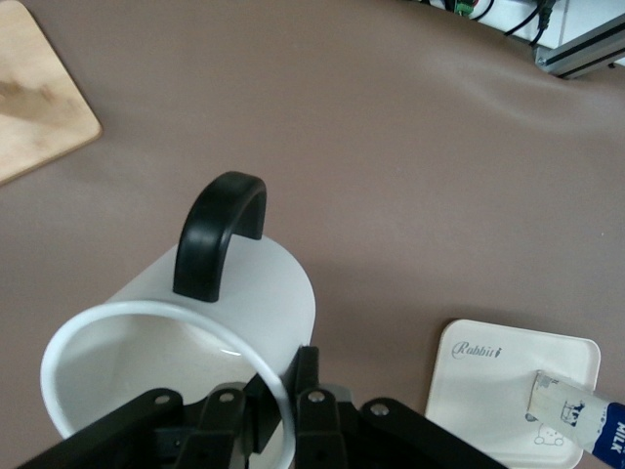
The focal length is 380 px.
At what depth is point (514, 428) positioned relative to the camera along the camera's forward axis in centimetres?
59.6

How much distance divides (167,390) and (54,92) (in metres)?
0.438

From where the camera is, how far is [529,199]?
1.930ft

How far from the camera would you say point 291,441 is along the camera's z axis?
0.442ft

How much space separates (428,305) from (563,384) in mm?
236

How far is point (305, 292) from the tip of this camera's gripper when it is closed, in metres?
0.041

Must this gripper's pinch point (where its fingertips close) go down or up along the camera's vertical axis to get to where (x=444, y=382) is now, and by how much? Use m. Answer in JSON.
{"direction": "down", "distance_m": 0.152}

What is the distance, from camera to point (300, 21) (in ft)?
1.610

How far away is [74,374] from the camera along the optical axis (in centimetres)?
15.2

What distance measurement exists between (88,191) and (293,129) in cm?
25.8

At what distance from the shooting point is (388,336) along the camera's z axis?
0.539 meters

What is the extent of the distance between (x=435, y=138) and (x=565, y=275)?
1.048 feet

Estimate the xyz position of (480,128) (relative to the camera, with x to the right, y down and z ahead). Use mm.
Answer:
(247, -164, 562)

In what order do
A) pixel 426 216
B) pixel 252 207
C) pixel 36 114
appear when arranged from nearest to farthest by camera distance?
pixel 252 207
pixel 36 114
pixel 426 216

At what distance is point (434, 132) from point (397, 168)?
0.078 m

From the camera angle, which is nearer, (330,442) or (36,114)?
(330,442)

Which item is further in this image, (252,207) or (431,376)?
(431,376)

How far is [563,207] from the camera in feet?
1.985

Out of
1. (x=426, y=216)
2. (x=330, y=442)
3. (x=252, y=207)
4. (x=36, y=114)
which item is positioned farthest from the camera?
(x=426, y=216)

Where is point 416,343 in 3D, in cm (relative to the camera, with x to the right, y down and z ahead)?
(14.7, 15.3, 55.1)

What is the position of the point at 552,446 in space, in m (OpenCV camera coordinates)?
(0.389, 0.341, 0.617)

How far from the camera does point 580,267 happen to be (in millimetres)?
619

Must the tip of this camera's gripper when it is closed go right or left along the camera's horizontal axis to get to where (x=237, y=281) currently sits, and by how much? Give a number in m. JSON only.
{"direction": "left", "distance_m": 0.020}

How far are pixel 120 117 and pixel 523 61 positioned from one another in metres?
0.579

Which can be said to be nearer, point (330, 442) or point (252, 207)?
point (330, 442)

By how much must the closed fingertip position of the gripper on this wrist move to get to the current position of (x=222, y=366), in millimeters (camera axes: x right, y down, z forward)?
(-43, 10, 50)

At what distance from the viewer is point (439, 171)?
548 mm
